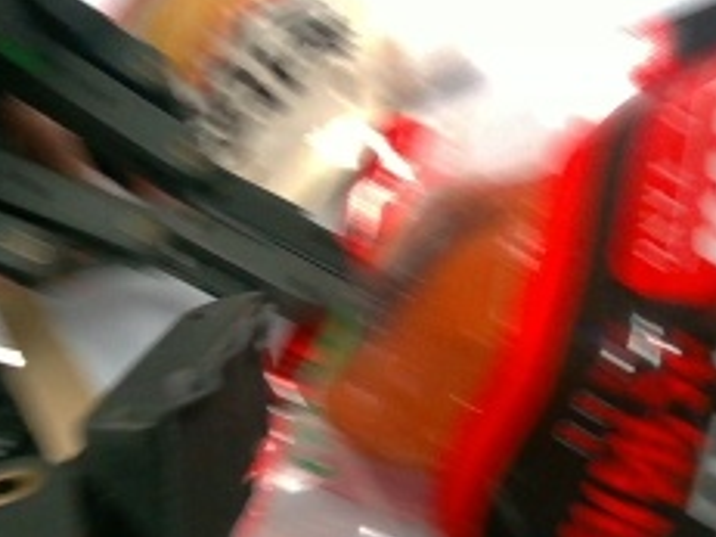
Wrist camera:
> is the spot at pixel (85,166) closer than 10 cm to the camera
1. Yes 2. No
2
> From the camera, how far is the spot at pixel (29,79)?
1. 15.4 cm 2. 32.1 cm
1
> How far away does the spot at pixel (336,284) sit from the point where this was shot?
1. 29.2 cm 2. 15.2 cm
2
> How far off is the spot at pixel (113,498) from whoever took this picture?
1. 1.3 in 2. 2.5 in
2
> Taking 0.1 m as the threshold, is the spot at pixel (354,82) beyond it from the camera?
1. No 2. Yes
2
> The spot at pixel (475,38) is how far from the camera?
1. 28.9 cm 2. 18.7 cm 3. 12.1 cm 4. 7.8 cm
2
